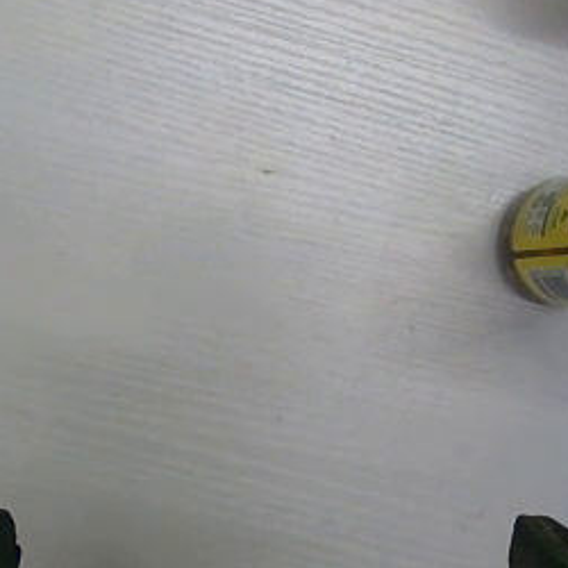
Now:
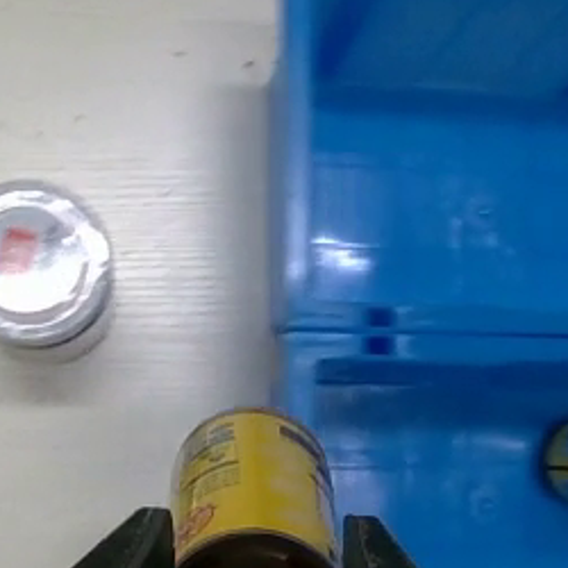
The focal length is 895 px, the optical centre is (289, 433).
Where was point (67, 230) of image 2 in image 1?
out of view
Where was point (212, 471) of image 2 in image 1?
moved
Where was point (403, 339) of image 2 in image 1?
out of view
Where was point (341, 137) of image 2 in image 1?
out of view
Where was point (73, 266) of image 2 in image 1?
out of view
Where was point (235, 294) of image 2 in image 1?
out of view
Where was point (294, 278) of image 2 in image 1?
out of view
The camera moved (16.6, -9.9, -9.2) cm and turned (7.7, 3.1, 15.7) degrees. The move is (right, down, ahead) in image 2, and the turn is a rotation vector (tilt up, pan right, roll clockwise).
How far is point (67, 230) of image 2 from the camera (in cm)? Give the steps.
Same point in image 1: out of view, so can't triangulate
Depth by eye ≈ 33.6 cm
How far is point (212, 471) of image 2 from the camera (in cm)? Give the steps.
Same point in image 1: it moved, so can't triangulate
Depth by eye ≈ 19.9 cm
